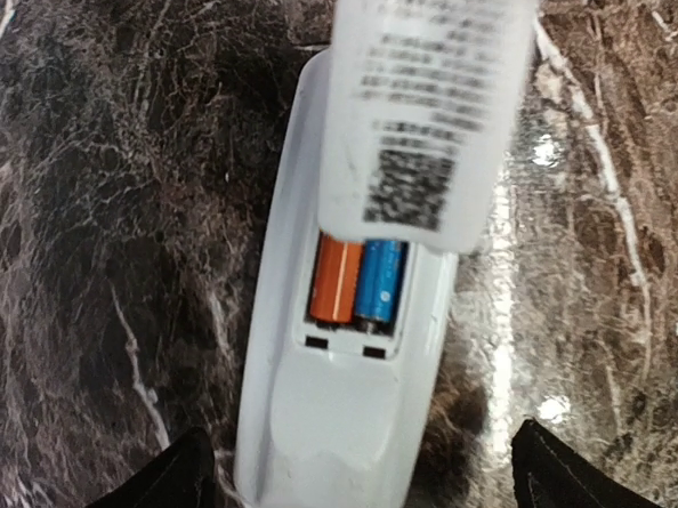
The gripper's remaining advance to be level with the orange battery at column 338, row 258 is 1.5 centimetres.
The move that takes the tool tip to the labelled white cover at column 432, row 41, in its own frame, is 0.6 centimetres to the right, 9.1 centimetres up and 1.7 centimetres back.
For the jaws to point directly at the orange battery at column 338, row 258, the camera frame direction is up.
